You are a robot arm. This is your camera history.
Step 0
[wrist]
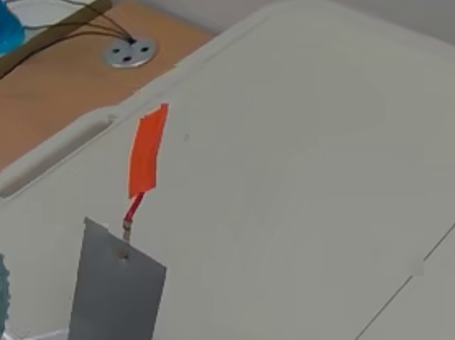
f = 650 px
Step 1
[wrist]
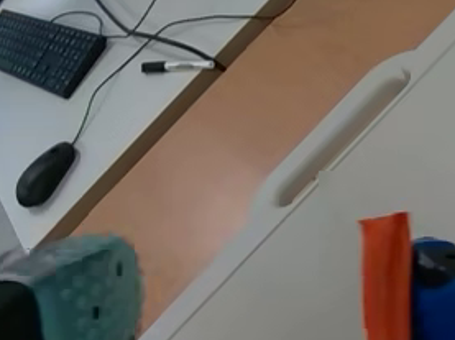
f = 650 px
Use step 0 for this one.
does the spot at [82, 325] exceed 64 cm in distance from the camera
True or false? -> false
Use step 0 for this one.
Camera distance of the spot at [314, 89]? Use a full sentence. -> Seen from the camera, the spot at [314, 89] lies at a depth of 51 cm.
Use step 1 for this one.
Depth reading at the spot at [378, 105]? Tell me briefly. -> The camera depth at the spot at [378, 105] is 37 cm.
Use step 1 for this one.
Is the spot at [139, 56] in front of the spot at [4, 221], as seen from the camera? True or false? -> true
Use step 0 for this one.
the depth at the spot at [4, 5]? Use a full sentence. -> In camera coordinates, the spot at [4, 5] has a depth of 102 cm.
